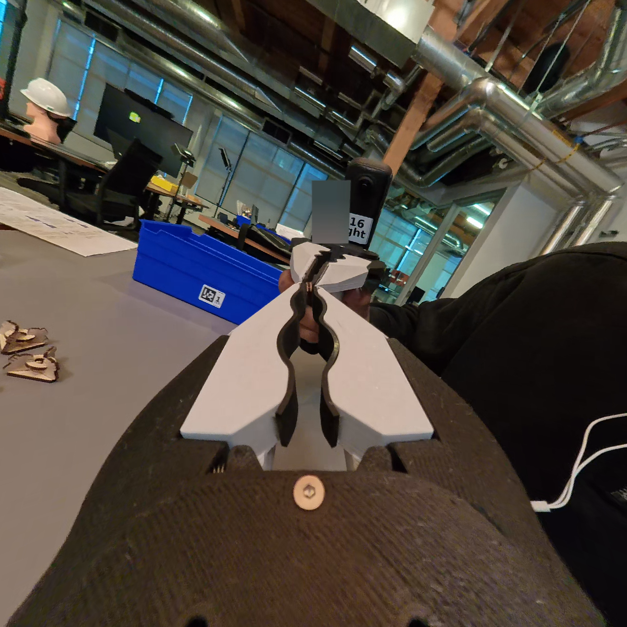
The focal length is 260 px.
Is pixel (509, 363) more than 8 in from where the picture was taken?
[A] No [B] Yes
[B]

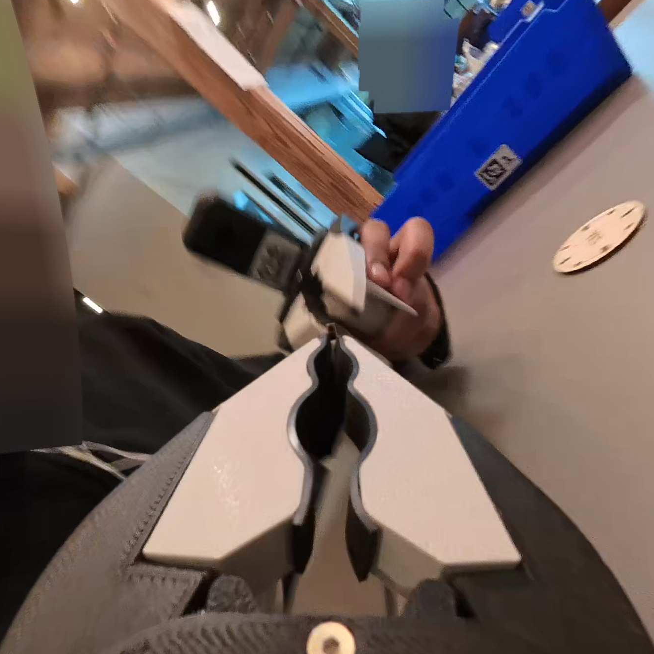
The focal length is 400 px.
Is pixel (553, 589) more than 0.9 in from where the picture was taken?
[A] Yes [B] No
[A]

